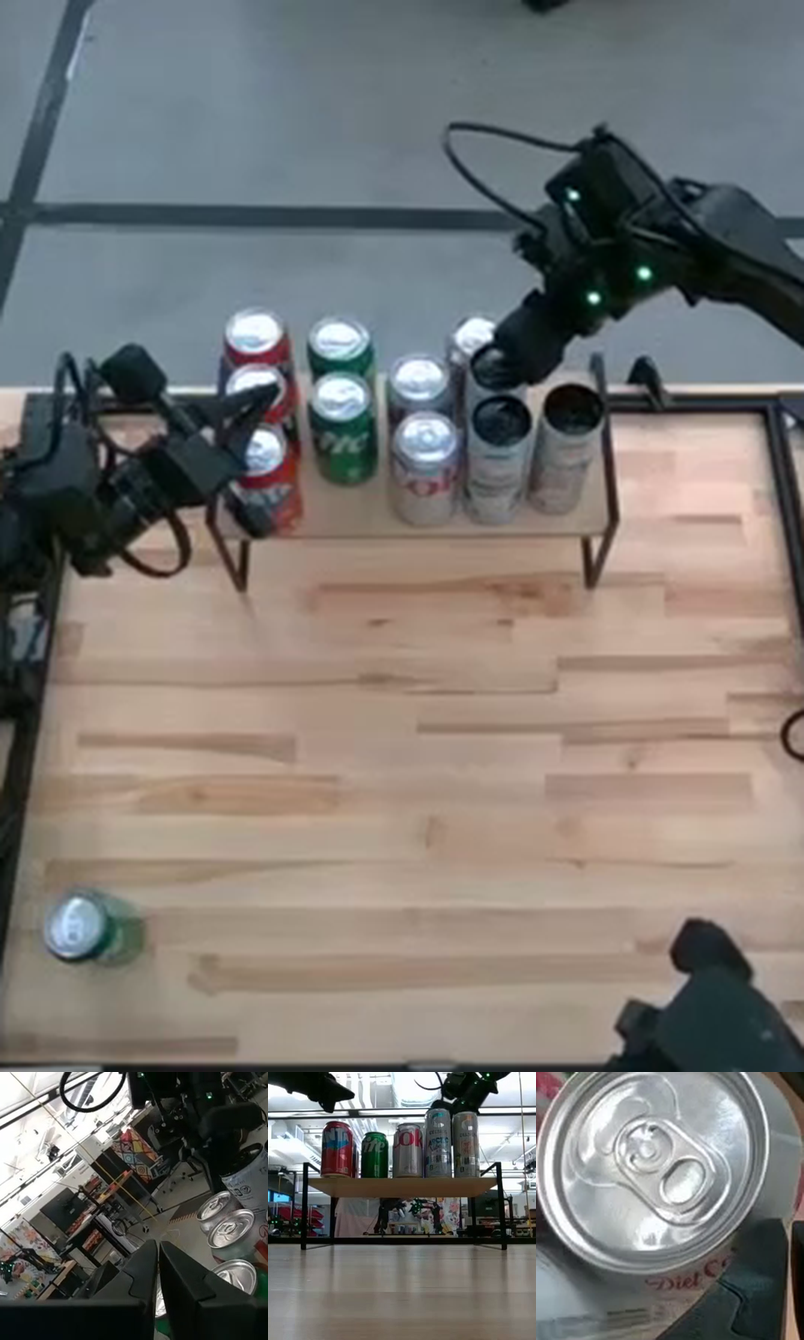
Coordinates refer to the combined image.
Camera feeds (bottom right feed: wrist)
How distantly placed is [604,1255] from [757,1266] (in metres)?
0.042

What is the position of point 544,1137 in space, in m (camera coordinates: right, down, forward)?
(-0.029, -0.016, 0.122)

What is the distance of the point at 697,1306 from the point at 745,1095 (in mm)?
56

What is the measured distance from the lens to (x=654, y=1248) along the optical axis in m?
0.108

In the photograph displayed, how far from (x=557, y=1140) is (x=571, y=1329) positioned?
0.145ft

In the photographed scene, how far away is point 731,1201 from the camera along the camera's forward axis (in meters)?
0.104

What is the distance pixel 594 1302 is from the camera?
117 mm

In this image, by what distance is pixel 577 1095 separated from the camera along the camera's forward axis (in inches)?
4.77

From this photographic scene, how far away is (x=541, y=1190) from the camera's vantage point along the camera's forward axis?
0.119 m

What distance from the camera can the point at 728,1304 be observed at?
0.069 meters

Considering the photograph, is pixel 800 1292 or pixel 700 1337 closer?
pixel 700 1337

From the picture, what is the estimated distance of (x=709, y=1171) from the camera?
107 mm

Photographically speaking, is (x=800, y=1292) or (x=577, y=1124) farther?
(x=577, y=1124)

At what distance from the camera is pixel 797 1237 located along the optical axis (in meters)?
0.093

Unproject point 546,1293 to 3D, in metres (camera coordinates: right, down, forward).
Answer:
(-0.024, 0.017, 0.103)
